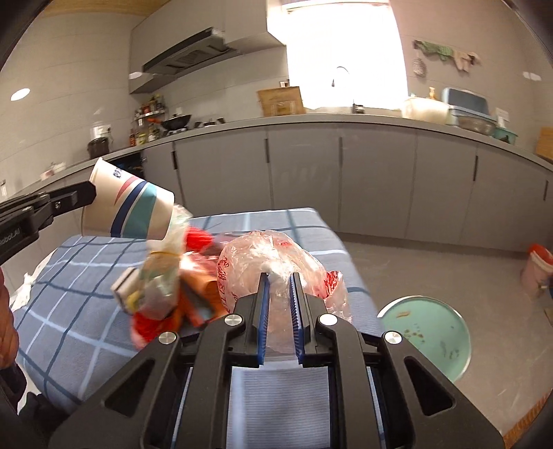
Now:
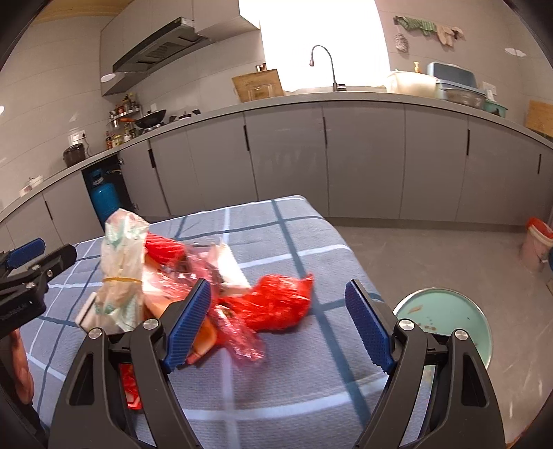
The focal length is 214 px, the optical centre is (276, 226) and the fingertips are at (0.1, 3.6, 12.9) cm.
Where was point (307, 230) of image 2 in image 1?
[315, 237]
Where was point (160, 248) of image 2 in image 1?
[193, 237]
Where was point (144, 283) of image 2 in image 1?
[183, 260]
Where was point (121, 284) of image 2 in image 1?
[167, 257]
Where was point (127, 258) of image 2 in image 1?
[174, 238]
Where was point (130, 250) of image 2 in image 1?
[176, 233]
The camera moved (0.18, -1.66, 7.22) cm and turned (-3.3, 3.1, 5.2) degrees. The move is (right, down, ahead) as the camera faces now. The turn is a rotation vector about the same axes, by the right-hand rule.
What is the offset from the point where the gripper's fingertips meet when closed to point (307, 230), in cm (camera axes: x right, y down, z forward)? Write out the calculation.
Match in image 1: (315, 237)
Lens distortion: small
Corrected for the turn = (315, 237) rotated by (3.3, -3.1, -5.2) degrees = (303, 222)
Disparity in y = 222 - 230 = -8 px, too small to triangulate
Depth by eye: about 36.0 cm
Right of the camera = (x - centre x) * depth / focal length = (307 - 276) * 36.0 / 214 = 5.2 cm
Down from the camera = (y - centre y) * depth / focal length = (230 - 226) * 36.0 / 214 = 0.7 cm
Offset = (right, down, depth) - fingertips = (5.2, 0.7, 36.0) - (0.1, 3.6, 12.9) = (5.1, -2.9, 23.1) cm
Between the fingers? no
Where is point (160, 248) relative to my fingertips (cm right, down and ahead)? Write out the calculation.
Match in image 1: (193, 237)
Lens distortion: too large to triangulate
Depth by eye: about 24.2 cm
Right of the camera: about -14.8 cm
Down from the camera: about 2.8 cm
Offset = (right, down, depth) - fingertips = (-14.8, 2.8, 24.2) - (0.1, 3.6, 12.9) = (-14.9, -0.8, 11.3) cm
Between the fingers? no
